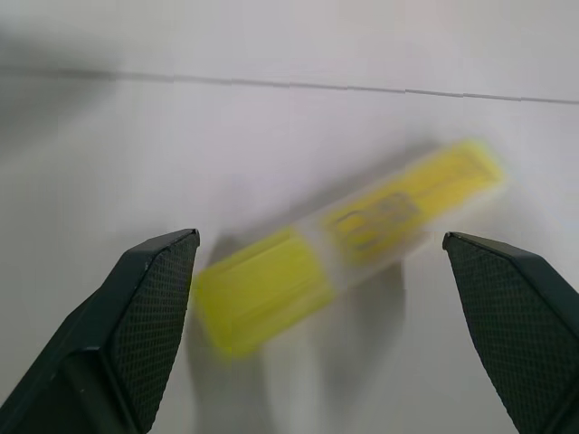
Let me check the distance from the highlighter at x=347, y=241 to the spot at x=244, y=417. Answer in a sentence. A string stretched from the highlighter at x=347, y=241 to the spot at x=244, y=417 would measure 2.2 inches.
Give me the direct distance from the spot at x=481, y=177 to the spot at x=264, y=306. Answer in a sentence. The spot at x=481, y=177 and the spot at x=264, y=306 are 3.4 inches apart.
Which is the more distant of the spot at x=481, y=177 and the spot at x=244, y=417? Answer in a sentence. Out of the spot at x=481, y=177 and the spot at x=244, y=417, the one further from the camera is the spot at x=481, y=177.
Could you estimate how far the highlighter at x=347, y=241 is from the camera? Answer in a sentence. Measured from the camera, the highlighter at x=347, y=241 is 4.2 inches away.
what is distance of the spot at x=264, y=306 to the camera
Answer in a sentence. From the viewpoint of this photo, the spot at x=264, y=306 is 3.7 inches away.
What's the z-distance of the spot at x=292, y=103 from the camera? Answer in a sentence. The camera sees the spot at x=292, y=103 at a depth of 5.8 inches.
